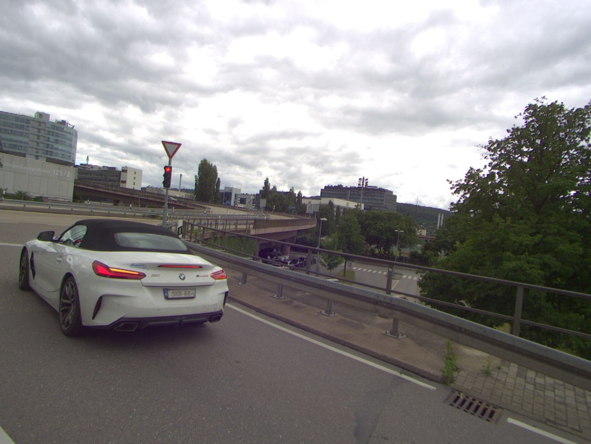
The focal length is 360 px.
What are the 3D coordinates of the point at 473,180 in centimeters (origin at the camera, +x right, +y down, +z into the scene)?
(760, -170, 1582)

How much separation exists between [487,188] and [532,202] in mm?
4729

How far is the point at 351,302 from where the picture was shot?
5.80m

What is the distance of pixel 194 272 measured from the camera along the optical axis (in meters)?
4.24

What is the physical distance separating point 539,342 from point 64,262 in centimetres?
1445

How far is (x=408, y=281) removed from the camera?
63836 millimetres

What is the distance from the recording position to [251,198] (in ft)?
217

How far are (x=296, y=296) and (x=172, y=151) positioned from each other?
10.7m

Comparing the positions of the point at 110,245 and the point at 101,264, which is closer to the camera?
the point at 101,264

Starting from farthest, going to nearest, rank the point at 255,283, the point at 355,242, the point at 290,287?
the point at 355,242 → the point at 255,283 → the point at 290,287

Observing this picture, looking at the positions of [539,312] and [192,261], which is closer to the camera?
[192,261]

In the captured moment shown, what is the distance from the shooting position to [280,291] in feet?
24.5

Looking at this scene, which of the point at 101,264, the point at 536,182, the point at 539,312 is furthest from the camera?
the point at 536,182

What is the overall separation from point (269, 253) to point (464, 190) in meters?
55.7

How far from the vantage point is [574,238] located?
13.4 meters

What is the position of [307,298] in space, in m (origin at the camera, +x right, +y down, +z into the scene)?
(0.24, 1.57, 7.76)

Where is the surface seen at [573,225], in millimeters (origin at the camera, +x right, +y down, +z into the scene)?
(11680, 169, 15629)

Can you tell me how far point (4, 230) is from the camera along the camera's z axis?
13744mm

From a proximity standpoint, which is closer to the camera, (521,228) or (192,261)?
(192,261)

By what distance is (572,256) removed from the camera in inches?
524

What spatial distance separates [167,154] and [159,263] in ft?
41.0

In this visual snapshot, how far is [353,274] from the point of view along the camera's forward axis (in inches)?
2411

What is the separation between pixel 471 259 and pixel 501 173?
12.5 ft
